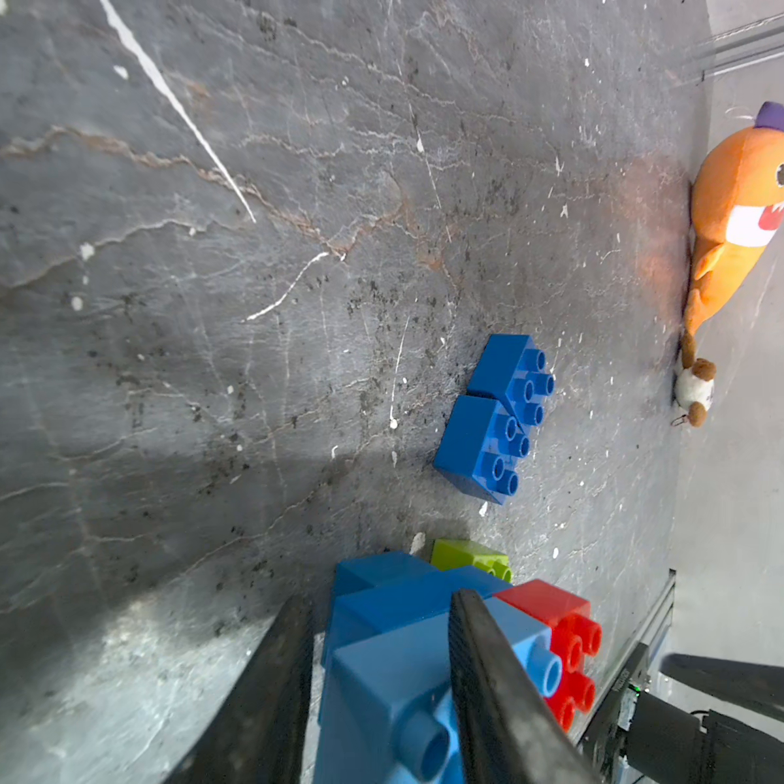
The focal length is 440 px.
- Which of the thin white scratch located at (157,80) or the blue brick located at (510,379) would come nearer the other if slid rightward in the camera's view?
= the thin white scratch
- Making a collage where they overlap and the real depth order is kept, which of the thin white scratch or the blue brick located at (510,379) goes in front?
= the thin white scratch
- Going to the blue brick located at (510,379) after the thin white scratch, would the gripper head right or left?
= right
